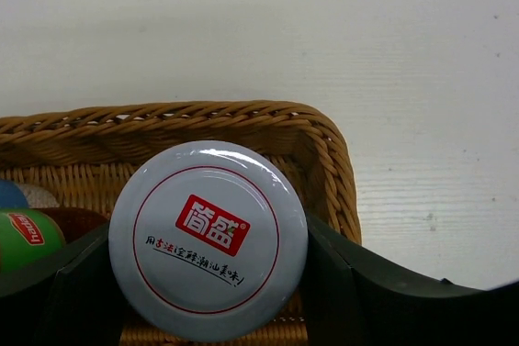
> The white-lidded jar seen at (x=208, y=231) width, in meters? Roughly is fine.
0.06
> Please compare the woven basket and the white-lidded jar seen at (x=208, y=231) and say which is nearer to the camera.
white-lidded jar
